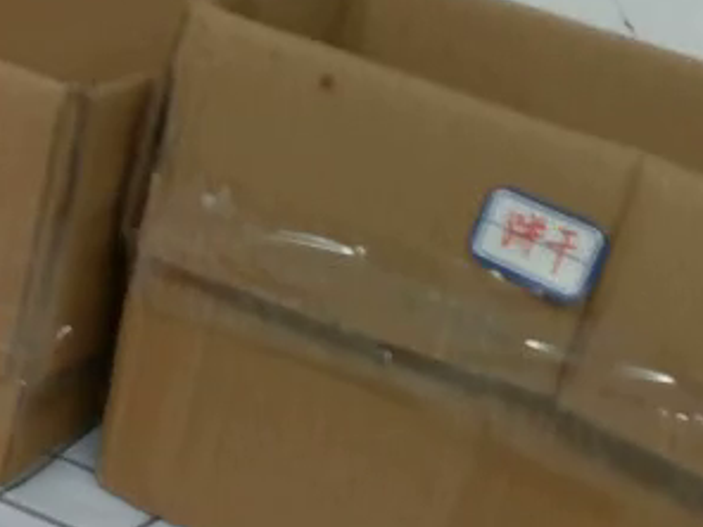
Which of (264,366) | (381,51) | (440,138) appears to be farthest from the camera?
(381,51)

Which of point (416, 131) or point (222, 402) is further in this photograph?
point (222, 402)

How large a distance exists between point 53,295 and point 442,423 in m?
0.138

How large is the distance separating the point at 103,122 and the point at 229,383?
9.7 centimetres

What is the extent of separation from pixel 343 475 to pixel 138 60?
0.255m

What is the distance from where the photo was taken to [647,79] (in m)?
0.589

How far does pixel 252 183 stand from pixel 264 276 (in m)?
0.032

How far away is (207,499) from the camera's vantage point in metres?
0.512

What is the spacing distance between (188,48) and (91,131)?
4.4 centimetres

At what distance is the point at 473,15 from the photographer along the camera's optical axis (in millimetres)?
602

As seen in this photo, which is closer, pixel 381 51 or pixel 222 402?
pixel 222 402

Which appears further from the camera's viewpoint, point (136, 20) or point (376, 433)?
point (136, 20)

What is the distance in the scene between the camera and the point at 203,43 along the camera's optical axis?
1.472ft

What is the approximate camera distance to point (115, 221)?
0.507m

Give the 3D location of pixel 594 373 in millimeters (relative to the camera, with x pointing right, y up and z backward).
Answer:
(76, -34, -444)

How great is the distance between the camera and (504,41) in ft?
1.973

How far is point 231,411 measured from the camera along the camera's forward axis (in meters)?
0.495

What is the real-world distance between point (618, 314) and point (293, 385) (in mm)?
115

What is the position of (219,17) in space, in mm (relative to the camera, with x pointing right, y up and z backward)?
(-40, 75, -445)

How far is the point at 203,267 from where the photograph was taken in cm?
47.6

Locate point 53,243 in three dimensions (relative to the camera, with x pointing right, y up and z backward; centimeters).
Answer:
(-9.8, 0.6, -47.7)

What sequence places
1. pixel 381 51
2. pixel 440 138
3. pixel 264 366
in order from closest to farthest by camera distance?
pixel 440 138, pixel 264 366, pixel 381 51

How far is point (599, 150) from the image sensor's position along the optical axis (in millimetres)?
420
